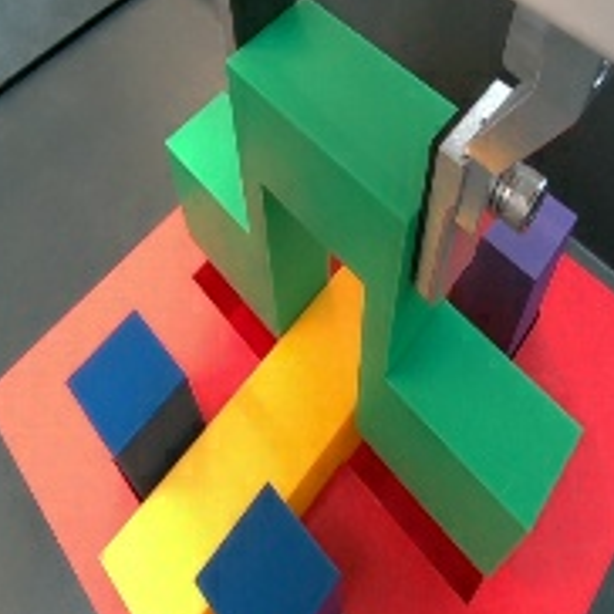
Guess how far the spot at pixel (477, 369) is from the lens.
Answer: 16.7 cm.
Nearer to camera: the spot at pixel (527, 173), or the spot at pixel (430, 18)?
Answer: The spot at pixel (527, 173).
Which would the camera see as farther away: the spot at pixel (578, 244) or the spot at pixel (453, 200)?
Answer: The spot at pixel (578, 244).
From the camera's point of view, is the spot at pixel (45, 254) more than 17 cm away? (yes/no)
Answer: Yes.
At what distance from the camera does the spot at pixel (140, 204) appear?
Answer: 35.5 cm.
